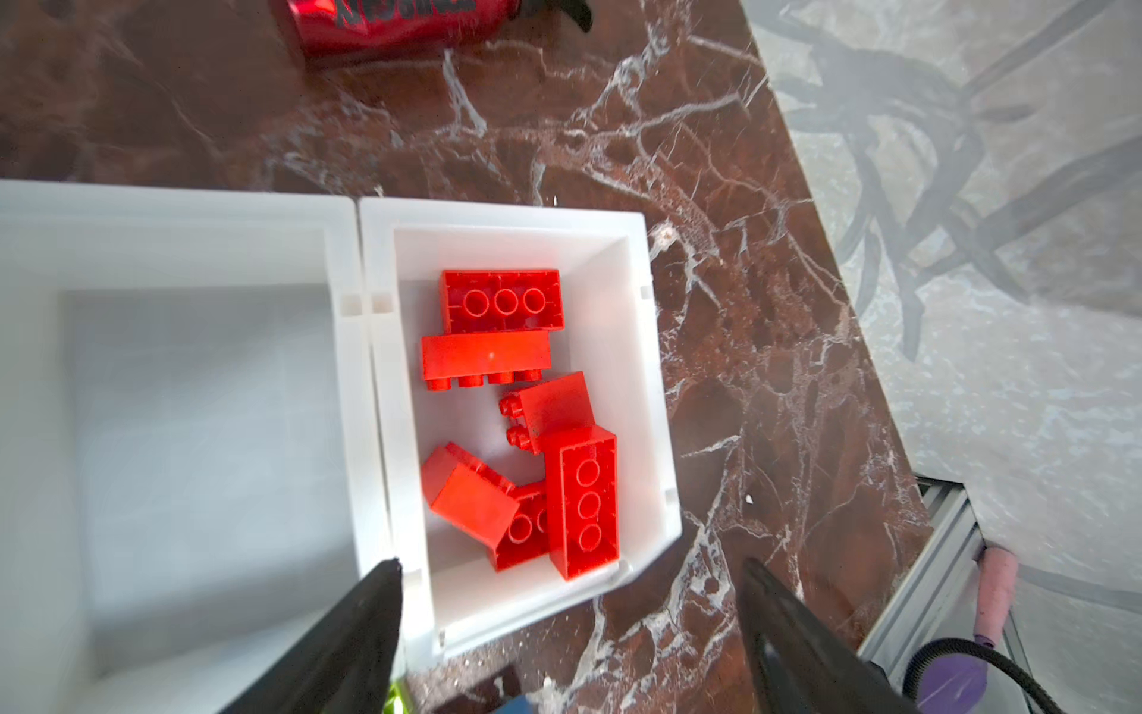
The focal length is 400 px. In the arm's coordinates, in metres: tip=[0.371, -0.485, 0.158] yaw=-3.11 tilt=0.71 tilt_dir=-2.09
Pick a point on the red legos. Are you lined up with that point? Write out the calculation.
Red legos: pixel (495, 358)
Where the gripper would land, going straight down: (488, 514)
Offset right in the picture ≈ 0.010 m
Offset up in the picture ≈ 0.063 m
Picture right, in the arm's axes = (cos(yaw), sin(yaw)) = (cos(-3.11), sin(-3.11)) = (-1.000, -0.032)
Picture up, in the arm's axes = (-sin(yaw), cos(yaw)) = (0.032, -1.000)
Move = offset right × picture right + offset up × picture up = 0.010 × (-1.000, -0.032) + 0.063 × (0.032, -1.000) = (-0.008, -0.063) m
Goal = tip + move = (0.371, -0.485) + (-0.008, -0.063) = (0.363, -0.548) m
Distance to move = √((-0.008)² + (-0.063)²) = 0.064 m
Lined up (within 0.02 m)? 0.064 ≥ 0.02, so no
